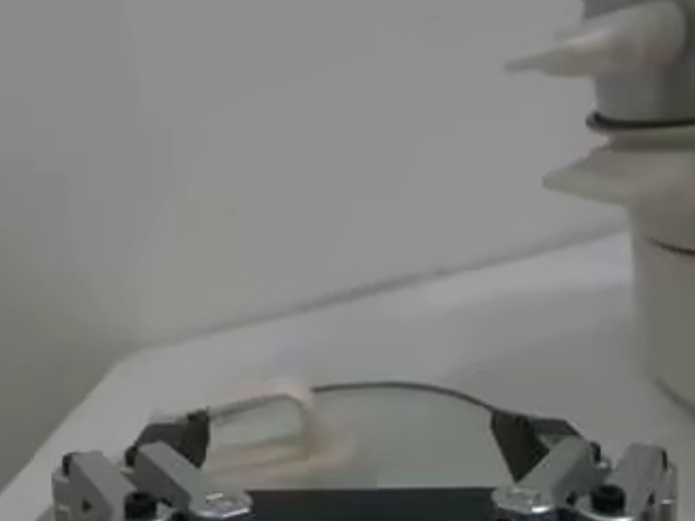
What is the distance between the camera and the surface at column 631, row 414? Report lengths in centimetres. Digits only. 37.7
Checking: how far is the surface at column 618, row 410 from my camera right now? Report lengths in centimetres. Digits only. 38.5
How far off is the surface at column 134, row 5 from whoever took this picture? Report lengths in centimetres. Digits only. 66.7
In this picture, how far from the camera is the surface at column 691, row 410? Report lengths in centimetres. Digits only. 36.5
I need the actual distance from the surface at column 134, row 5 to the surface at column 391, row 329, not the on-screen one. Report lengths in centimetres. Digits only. 39.4
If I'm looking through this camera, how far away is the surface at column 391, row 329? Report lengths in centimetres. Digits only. 60.5
